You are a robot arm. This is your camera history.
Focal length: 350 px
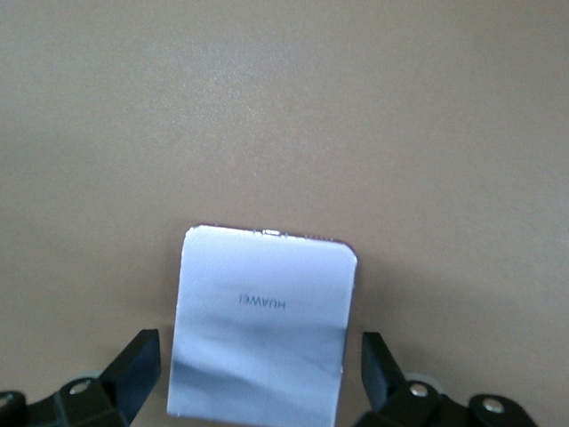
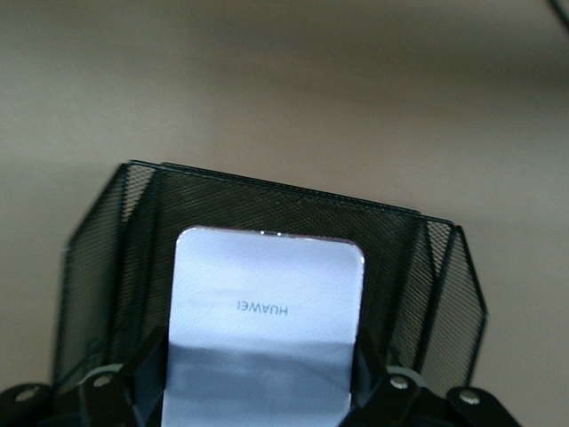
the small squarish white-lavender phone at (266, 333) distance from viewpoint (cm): 13.9
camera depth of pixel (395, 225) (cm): 32.4
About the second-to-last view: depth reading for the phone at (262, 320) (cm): 14.2
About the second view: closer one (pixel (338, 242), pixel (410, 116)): pixel (338, 242)
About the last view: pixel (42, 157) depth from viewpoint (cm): 30.0
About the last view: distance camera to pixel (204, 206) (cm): 31.1
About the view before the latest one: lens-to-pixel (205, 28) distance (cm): 15.6
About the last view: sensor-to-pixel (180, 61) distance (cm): 29.9
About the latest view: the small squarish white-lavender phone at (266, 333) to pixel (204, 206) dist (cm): 19.2
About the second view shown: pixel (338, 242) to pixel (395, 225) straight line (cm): 19.8
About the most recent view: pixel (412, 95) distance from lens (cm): 31.4
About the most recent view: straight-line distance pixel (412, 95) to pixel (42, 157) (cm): 33.6
